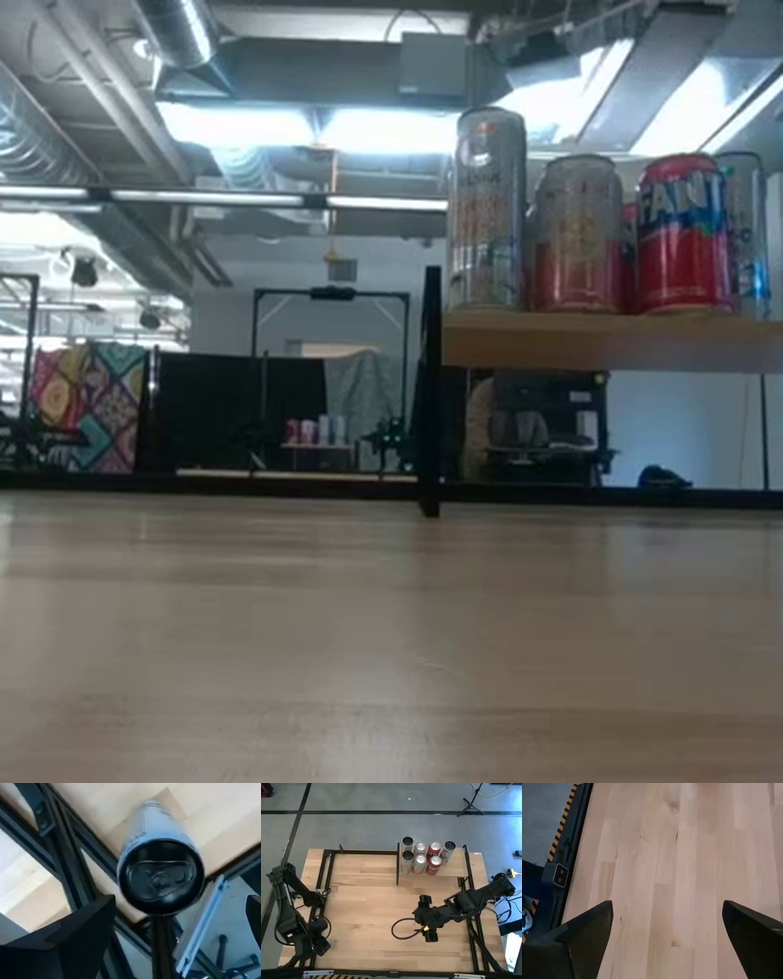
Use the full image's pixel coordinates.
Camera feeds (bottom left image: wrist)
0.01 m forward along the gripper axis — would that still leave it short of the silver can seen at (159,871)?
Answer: Yes
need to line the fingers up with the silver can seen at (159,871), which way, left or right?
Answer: Left
